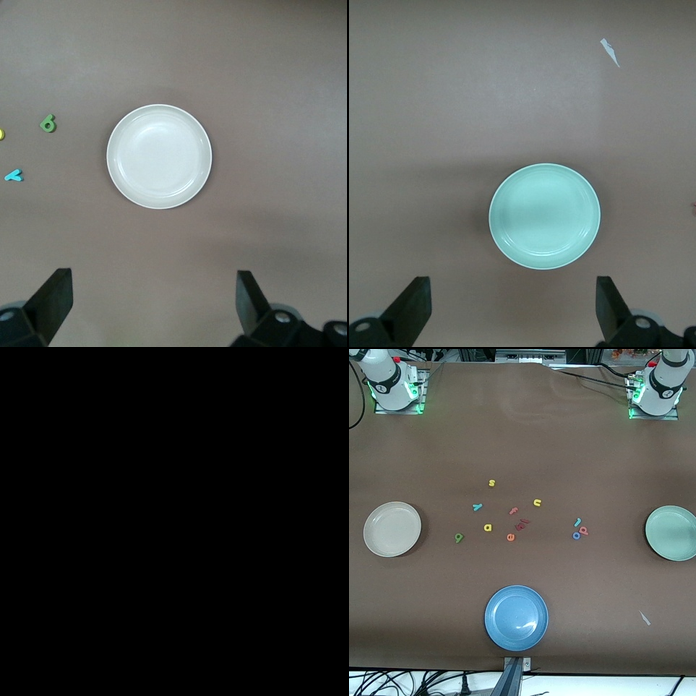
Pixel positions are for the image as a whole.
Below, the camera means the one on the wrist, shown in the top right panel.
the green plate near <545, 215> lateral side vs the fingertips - Right.
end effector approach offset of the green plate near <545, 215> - 35.3 centimeters.
